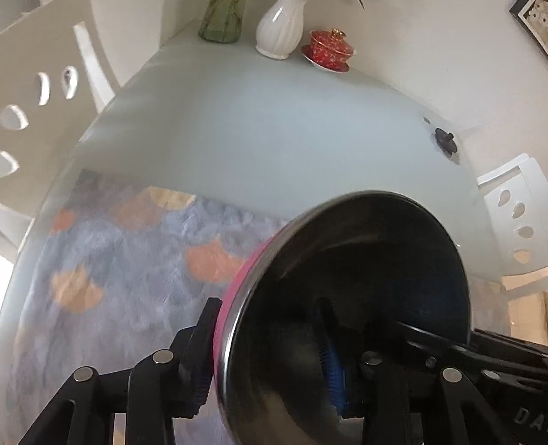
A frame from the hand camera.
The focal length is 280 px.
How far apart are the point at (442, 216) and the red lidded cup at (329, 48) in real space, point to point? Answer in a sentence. Measured point to point, the point at (442, 216) and the red lidded cup at (329, 48) are 38 cm apart.
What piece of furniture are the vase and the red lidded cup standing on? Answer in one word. Table
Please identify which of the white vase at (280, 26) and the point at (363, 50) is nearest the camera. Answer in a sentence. In this photo, of the white vase at (280, 26) and the point at (363, 50), the one closer to the camera is the white vase at (280, 26).
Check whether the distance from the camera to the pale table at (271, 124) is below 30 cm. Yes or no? no
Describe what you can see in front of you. A dark, shiny round bowl-like object with a pinkish outer side is between my black gripper fingers, above a pale table partly covered by a grey cloth or mat with orange and yellow patches. At the far end of the table are a white vase, a greenish glass container and a red lidded cup on a saucer, with a small dark object off to the right. White chairs with cut-out holes stand on both sides.
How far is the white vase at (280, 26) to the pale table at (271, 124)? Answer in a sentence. From the white vase at (280, 26) to the pale table at (271, 124) it is 24 cm.
